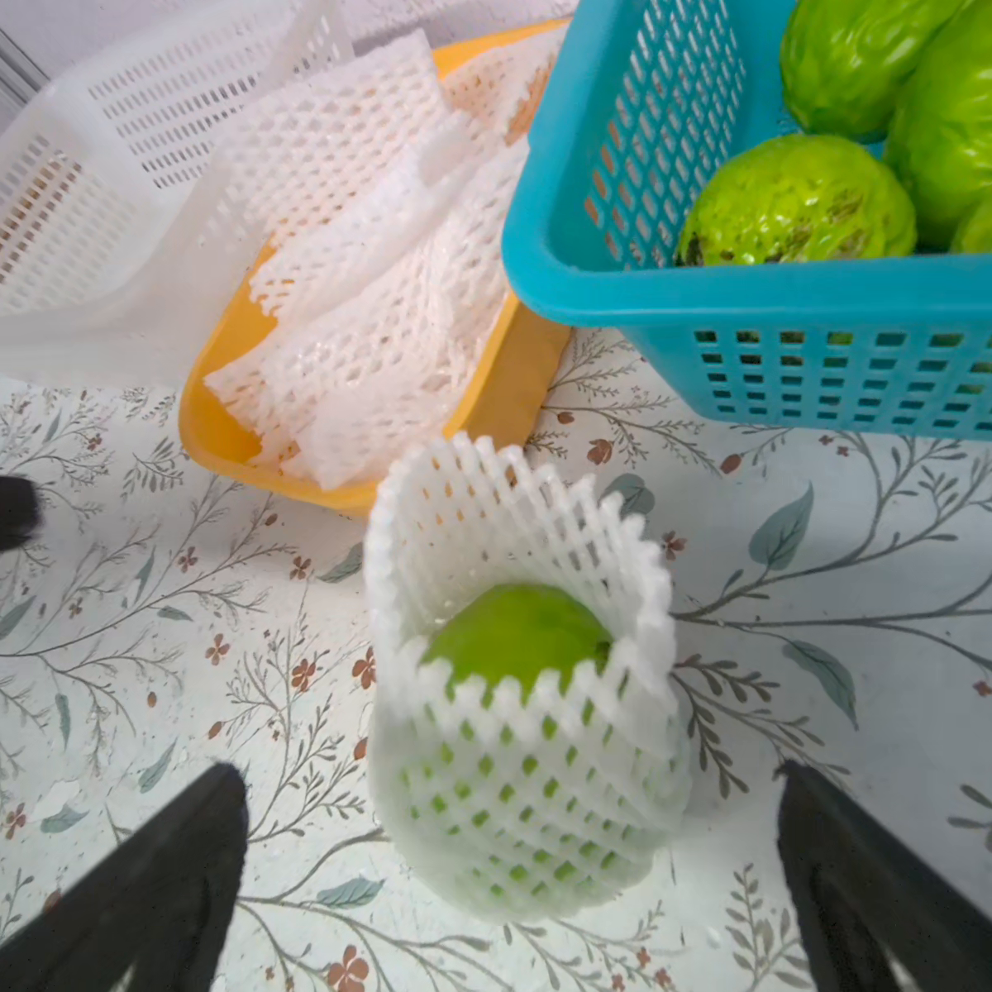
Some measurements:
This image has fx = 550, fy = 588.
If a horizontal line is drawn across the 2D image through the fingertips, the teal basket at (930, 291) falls above it.
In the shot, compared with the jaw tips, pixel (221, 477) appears higher.
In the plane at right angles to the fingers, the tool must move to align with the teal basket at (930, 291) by 75 mm right and 72 mm up.
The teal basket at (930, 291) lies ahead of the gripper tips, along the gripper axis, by 43 mm.
